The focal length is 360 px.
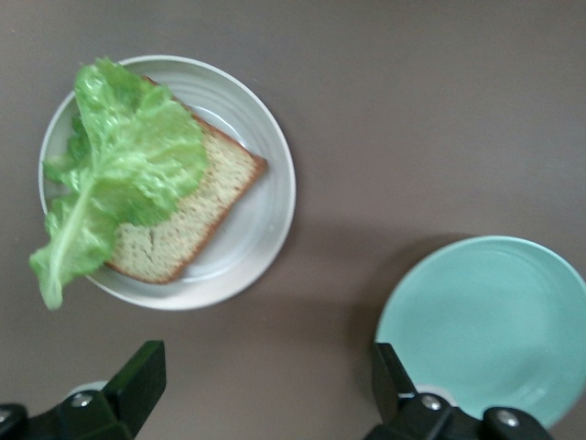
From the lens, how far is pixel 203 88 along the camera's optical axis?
0.283m

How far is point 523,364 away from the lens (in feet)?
1.096

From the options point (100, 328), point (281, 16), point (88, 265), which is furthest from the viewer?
point (100, 328)

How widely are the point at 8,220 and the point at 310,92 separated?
0.285m

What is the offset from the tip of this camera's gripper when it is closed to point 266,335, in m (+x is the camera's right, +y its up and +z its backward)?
(-0.015, -0.046, -0.165)

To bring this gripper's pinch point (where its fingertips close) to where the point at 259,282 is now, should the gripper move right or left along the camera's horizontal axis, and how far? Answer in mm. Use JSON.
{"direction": "left", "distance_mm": 21}

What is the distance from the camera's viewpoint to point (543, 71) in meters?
0.303

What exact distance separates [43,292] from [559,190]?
0.435 m

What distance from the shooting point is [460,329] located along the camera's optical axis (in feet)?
1.076

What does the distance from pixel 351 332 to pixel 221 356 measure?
0.405 ft

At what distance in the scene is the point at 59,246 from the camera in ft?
0.830

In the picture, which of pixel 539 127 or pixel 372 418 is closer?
pixel 539 127

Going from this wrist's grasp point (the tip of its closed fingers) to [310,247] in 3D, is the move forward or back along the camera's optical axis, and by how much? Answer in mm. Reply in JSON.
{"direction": "forward", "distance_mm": 155}

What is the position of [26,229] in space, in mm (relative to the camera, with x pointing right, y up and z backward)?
(-236, -7, -308)

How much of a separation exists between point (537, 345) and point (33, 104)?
0.498m

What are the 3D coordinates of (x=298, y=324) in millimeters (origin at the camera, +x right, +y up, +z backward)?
(3, -96, -328)

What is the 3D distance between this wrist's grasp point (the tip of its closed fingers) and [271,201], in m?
0.158

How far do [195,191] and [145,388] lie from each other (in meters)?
0.180

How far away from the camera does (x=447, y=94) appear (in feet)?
0.996

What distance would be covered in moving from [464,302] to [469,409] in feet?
0.351

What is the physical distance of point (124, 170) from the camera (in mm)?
258

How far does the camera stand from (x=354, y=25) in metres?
0.293

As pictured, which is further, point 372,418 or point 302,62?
point 372,418

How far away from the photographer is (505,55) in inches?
11.84

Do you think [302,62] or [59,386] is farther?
[59,386]

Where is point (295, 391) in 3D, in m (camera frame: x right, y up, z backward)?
(0.000, -0.163, -0.337)

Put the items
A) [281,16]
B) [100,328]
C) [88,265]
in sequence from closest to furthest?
[88,265]
[281,16]
[100,328]
